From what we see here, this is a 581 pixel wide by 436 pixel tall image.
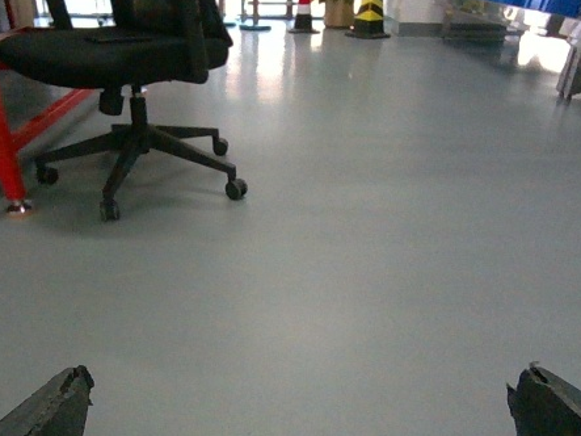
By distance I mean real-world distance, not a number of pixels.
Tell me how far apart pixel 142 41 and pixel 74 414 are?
142.3cm

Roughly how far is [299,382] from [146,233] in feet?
2.146

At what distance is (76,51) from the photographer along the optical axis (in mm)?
1257

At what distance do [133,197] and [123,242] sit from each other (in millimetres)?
276

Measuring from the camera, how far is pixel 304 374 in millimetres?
916

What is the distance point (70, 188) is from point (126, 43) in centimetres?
51.5

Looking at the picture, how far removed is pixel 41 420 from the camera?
78 mm

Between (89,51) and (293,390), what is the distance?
0.918 m

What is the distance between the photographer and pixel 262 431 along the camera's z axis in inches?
31.41

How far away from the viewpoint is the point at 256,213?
147.7 centimetres

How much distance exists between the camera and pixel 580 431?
81mm

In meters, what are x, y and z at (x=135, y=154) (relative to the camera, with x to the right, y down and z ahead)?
(-0.459, -0.187, 1.547)

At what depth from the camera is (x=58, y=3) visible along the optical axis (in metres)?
1.576

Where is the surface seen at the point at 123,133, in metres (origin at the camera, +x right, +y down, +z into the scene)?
(-0.509, -0.257, 1.597)

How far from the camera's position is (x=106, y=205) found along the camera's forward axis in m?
1.384

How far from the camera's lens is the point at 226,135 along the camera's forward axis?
2092 mm

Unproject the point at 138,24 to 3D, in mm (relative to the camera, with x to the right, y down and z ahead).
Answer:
(-470, -594, 1641)
